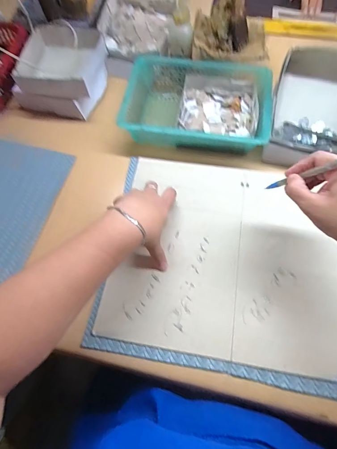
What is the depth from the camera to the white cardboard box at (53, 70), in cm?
54.3
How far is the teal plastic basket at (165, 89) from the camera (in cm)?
51.0
